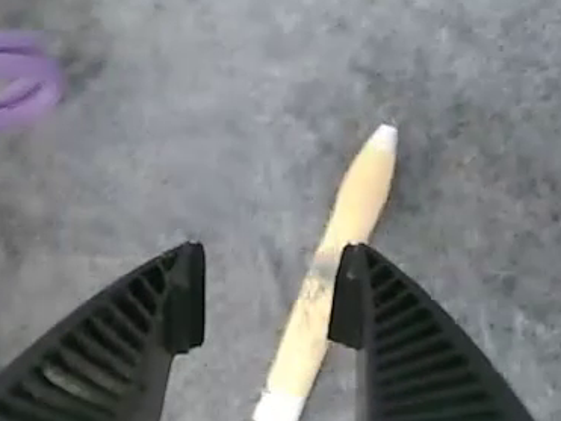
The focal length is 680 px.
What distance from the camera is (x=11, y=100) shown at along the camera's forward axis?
0.639 feet

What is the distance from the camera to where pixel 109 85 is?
18.9 cm

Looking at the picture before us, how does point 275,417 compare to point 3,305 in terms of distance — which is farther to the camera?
point 3,305

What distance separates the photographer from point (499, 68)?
169 millimetres

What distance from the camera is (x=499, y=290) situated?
170mm

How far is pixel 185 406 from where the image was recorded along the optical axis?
0.186 metres

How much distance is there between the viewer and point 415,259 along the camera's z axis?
0.174 meters

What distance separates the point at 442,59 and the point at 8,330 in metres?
0.140

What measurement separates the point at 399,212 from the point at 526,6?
2.36 inches

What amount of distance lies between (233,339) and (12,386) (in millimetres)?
94

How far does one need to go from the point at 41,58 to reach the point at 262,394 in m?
0.112

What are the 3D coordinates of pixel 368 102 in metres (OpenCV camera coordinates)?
(0.023, -0.028, 0.176)

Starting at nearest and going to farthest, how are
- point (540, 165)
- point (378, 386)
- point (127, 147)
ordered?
point (378, 386) < point (540, 165) < point (127, 147)

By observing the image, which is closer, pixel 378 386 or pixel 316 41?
pixel 378 386

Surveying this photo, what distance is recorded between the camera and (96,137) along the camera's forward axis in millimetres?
190

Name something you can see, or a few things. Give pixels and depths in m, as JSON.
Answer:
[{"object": "cream pen", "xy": [347, 224], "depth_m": 0.171}]

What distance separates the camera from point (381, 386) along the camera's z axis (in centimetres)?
9.8

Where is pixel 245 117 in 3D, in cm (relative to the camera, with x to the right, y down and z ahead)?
(-0.9, -2.5, 18.2)
